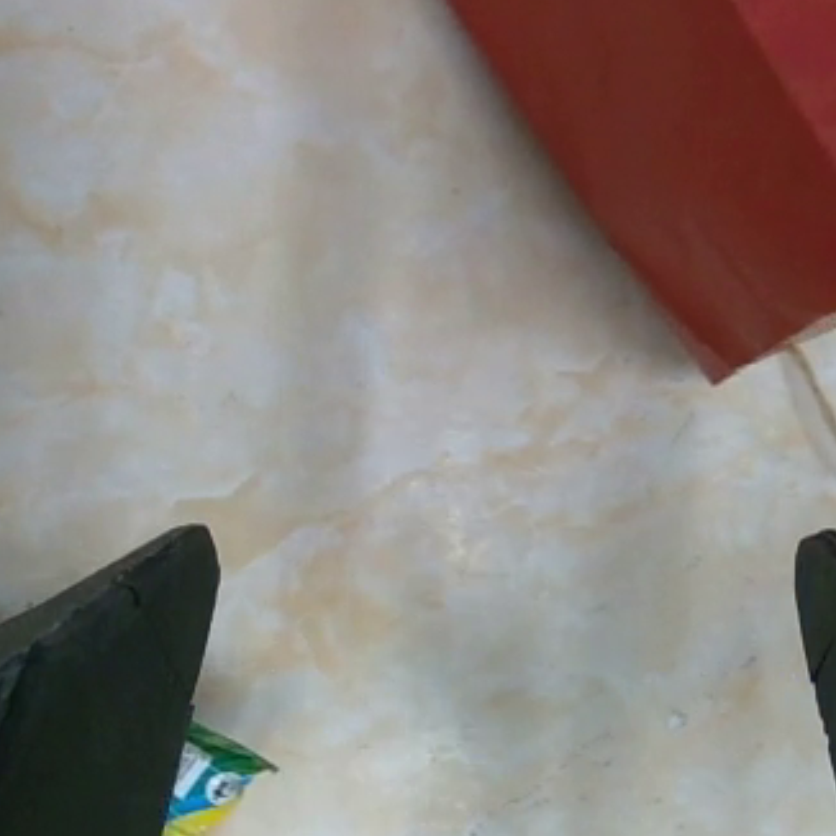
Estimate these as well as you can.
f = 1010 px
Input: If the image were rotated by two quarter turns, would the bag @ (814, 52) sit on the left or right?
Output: left
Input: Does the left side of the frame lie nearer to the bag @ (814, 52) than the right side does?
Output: no
